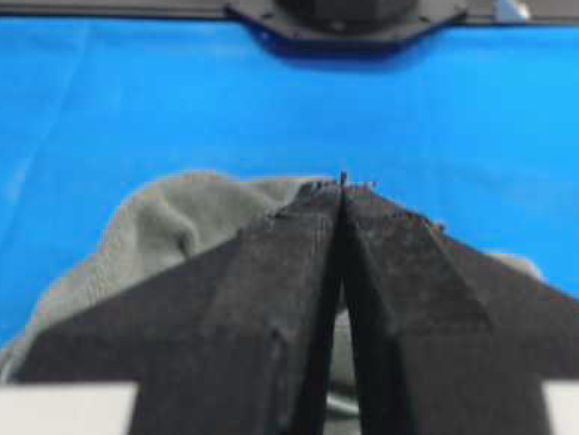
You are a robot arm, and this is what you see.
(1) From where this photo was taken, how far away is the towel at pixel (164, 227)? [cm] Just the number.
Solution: 53
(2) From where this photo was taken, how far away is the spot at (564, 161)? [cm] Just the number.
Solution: 64
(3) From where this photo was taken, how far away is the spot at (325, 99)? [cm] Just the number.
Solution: 72
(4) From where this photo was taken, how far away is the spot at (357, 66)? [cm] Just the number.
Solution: 76
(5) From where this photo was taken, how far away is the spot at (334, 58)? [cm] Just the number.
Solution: 78
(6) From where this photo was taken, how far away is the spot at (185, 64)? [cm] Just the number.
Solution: 76
